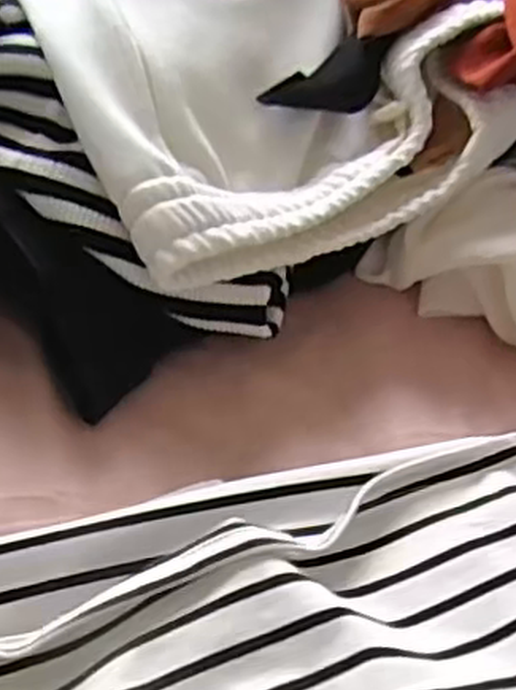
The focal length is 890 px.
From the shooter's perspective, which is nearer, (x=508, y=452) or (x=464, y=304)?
(x=508, y=452)

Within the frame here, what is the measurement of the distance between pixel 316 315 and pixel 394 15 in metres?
0.168

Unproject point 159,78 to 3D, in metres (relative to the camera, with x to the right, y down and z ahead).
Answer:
(-0.051, -0.137, 0.469)

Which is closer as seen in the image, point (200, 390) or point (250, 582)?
point (250, 582)

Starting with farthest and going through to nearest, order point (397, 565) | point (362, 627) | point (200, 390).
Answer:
point (200, 390) > point (397, 565) > point (362, 627)

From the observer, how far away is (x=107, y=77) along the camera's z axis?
0.455m

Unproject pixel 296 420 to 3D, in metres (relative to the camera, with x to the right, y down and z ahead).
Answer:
(0.019, 0.039, 0.450)

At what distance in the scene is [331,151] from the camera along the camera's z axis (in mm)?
523

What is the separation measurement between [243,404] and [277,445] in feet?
0.100

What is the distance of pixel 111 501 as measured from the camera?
40.9cm

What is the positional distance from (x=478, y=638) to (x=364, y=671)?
54 millimetres

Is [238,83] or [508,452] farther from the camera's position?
[238,83]

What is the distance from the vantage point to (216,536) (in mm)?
336

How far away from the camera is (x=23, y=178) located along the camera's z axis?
0.444m

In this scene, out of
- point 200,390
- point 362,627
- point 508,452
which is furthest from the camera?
point 200,390

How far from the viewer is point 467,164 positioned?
47.1 cm

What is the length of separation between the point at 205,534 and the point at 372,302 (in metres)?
0.219

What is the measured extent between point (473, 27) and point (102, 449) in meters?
0.301

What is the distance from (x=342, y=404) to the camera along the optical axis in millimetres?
454

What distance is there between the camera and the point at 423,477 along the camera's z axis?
0.387 meters

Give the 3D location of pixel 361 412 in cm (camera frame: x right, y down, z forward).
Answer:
(5.3, 3.5, 45.1)

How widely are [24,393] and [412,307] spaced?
0.223 metres

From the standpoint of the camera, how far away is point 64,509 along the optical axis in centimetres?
40.3
